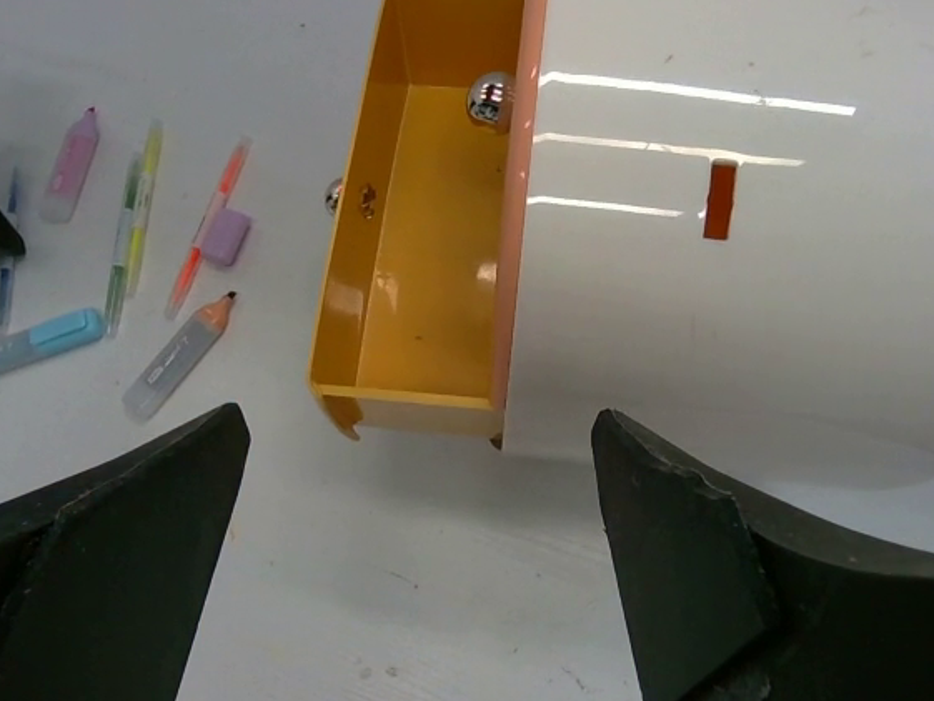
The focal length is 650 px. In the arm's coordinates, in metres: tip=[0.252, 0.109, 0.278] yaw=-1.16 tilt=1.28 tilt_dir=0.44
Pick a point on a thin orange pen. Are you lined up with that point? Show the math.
Thin orange pen: pixel (232, 174)
Going straight down, the gripper lands at: (477, 545)
Gap right in the image ≈ -0.185 m
Gap up in the image ≈ 0.275 m
Image right, in the arm's axes = (cos(yaw), sin(yaw)) = (cos(-1.16), sin(-1.16)) = (0.399, -0.917)
Image up, in the arm's axes = (-sin(yaw), cos(yaw)) = (0.917, 0.399)
Move = gap right * image right + gap up * image up = -0.185 * (0.399, -0.917) + 0.275 * (0.917, 0.399) = (0.178, 0.279) m
New position = tip + move = (0.252, 0.109) + (0.178, 0.279) = (0.430, 0.388) m
Distance to move = sqrt(0.178^2 + 0.279^2) = 0.331 m
Lined up (within 0.02 m)? 0.331 >= 0.02, so no
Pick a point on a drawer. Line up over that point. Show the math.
Drawer: pixel (405, 332)
Going straight down, the gripper lands at: (477, 545)
Gap right in the image ≈ -0.030 m
Gap up in the image ≈ 0.092 m
Image right, in the arm's axes = (cos(yaw), sin(yaw)) = (cos(-1.16), sin(-1.16)) = (0.399, -0.917)
Image up, in the arm's axes = (-sin(yaw), cos(yaw)) = (0.917, 0.399)
Move = gap right * image right + gap up * image up = -0.030 * (0.399, -0.917) + 0.092 * (0.917, 0.399) = (0.072, 0.064) m
New position = tip + move = (0.252, 0.109) + (0.072, 0.064) = (0.324, 0.173) m
Distance to move = sqrt(0.072^2 + 0.064^2) = 0.096 m
Lined up to begin with (within 0.02 m)? 0.096 >= 0.02, so no
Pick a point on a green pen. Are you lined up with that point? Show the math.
Green pen: pixel (117, 283)
Going straight down, the gripper lands at: (477, 545)
Gap right in the image ≈ -0.262 m
Gap up in the image ≈ 0.185 m
Image right, in the arm's axes = (cos(yaw), sin(yaw)) = (cos(-1.16), sin(-1.16)) = (0.399, -0.917)
Image up, in the arm's axes = (-sin(yaw), cos(yaw)) = (0.917, 0.399)
Move = gap right * image right + gap up * image up = -0.262 * (0.399, -0.917) + 0.185 * (0.917, 0.399) = (0.065, 0.314) m
New position = tip + move = (0.252, 0.109) + (0.065, 0.314) = (0.317, 0.423) m
Distance to move = sqrt(0.065^2 + 0.314^2) = 0.321 m
Lined up (within 0.02 m)? 0.321 >= 0.02, so no
